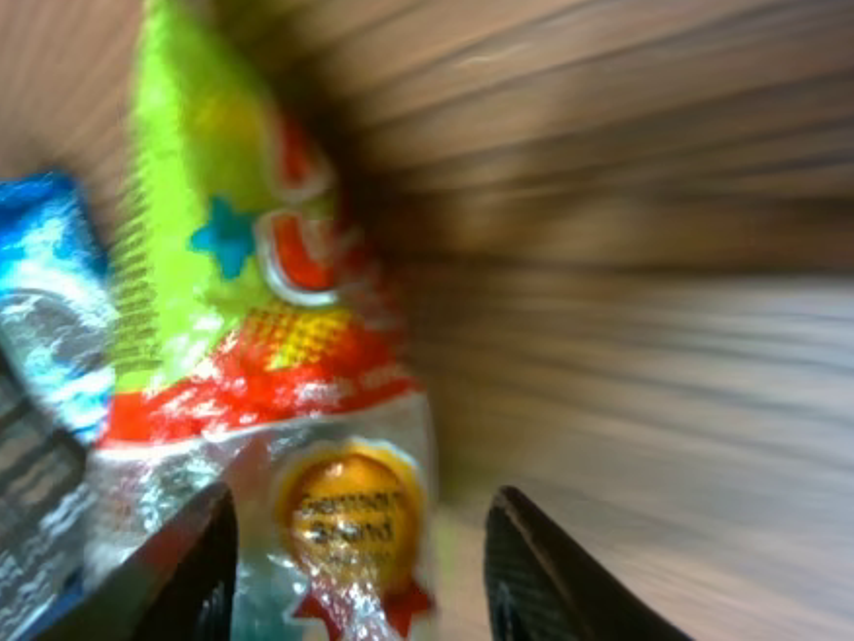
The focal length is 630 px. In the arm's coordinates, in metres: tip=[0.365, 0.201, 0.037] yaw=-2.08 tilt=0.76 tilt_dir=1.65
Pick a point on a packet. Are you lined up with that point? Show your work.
Packet: pixel (258, 367)
Spot straight below the gripper: (384, 487)
Gap right in the picture: about -0.026 m
Gap up in the picture: about 0.011 m
Picture right, in the arm's axes = (cos(yaw), sin(yaw)) = (cos(-2.08), sin(-2.08)) = (-0.487, -0.873)
Picture up, in the arm's axes = (-sin(yaw), cos(yaw)) = (0.873, -0.487)
Move = gap right * picture right + gap up * picture up = -0.026 * (-0.487, -0.873) + 0.011 * (0.873, -0.487) = (0.022, 0.017) m
Goal = tip + move = (0.365, 0.201) + (0.022, 0.017) = (0.387, 0.218) m
Length of the move = sqrt(0.022^2 + 0.017^2) = 0.028 m
Lined up (within 0.02 m)? 0.028 >= 0.02, so no
